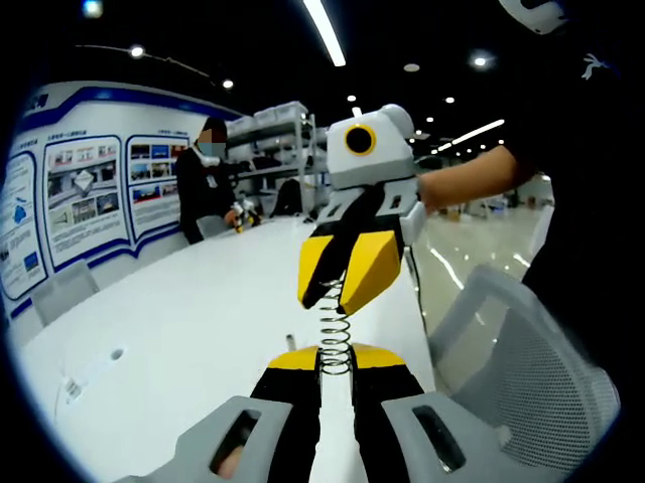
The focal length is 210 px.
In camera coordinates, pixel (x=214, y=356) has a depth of 30.8 centimetres.
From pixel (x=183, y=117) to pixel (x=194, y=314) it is 273.2 centimetres.
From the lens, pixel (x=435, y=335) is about 32.1 centimetres away.
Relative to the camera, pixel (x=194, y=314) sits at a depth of 43.5 centimetres.
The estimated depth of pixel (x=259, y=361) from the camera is 30.7 centimetres.
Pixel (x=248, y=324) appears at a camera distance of 40.9 centimetres.
